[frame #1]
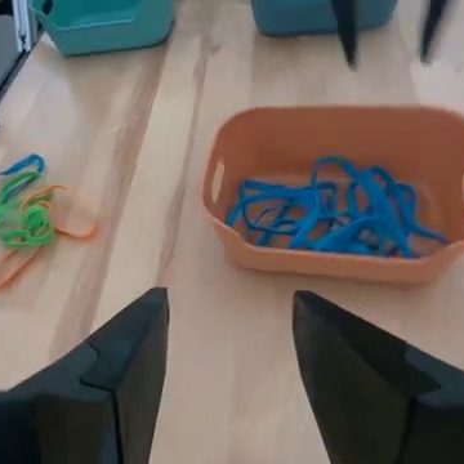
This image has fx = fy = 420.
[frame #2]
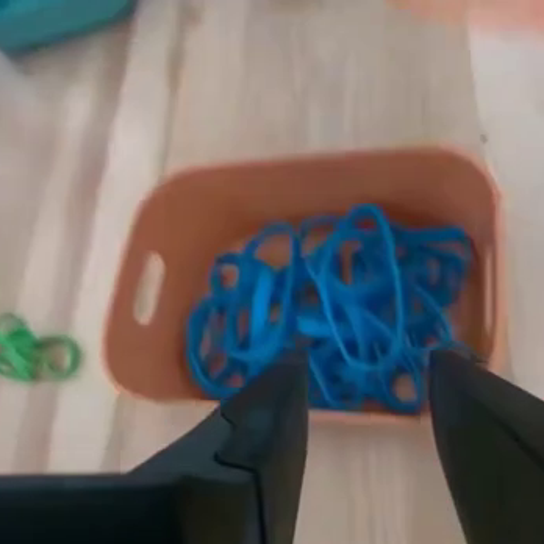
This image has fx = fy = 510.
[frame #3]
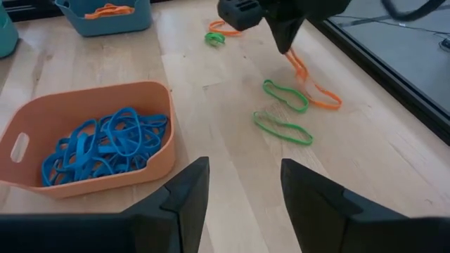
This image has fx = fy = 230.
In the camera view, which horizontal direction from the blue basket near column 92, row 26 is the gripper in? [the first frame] right
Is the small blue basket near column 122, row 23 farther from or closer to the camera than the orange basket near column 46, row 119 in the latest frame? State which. farther
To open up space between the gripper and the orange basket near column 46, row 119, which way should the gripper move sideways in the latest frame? right
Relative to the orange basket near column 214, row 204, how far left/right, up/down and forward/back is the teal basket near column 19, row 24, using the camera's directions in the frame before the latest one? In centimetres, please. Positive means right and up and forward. (-17.9, +15.9, +14.0)
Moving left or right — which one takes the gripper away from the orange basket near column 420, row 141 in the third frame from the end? left
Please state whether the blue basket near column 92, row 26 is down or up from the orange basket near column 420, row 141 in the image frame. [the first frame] up
